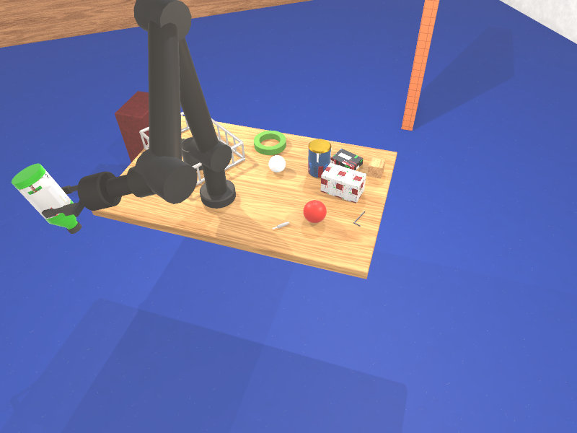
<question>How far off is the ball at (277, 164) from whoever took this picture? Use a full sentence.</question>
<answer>From the lens, the ball at (277, 164) is about 150 centimetres away.</answer>
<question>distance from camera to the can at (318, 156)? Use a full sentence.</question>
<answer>The estimated depth of the can at (318, 156) from the camera is 144 centimetres.</answer>
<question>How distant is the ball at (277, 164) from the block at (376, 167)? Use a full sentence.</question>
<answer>The estimated distance from the ball at (277, 164) to the block at (376, 167) is 32 centimetres.</answer>
